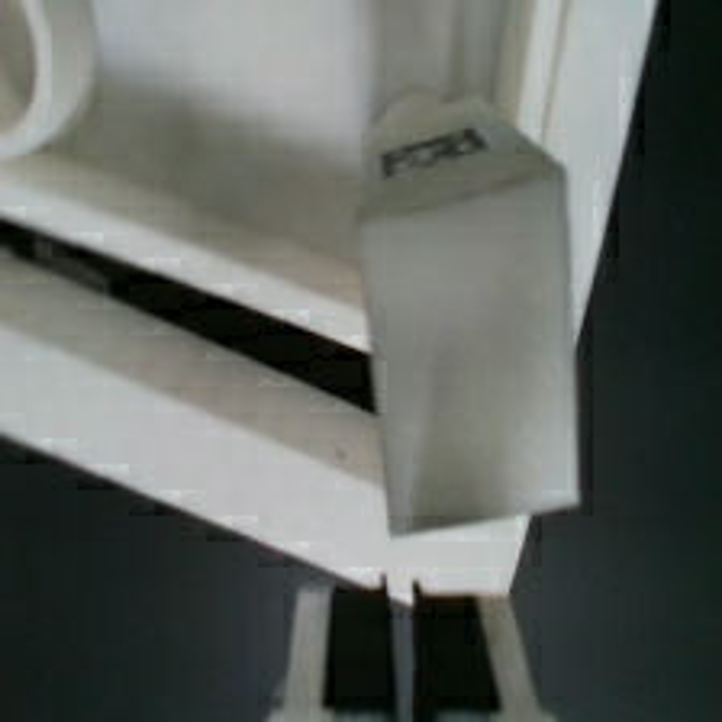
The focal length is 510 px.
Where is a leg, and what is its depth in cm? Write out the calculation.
Pixel: (472, 340)
Endpoints: (369, 318), (568, 309)
Size in the image = sqrt((568 - 369)**2 + (318 - 309)**2) = 199 px
True size ~ 3.2 cm
Distance from the camera = focal length * true size / size in the image = 510 * 3.2 / 199 = 8.2 cm
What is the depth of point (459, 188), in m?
0.081
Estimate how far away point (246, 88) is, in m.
0.154
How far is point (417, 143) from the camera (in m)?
0.093
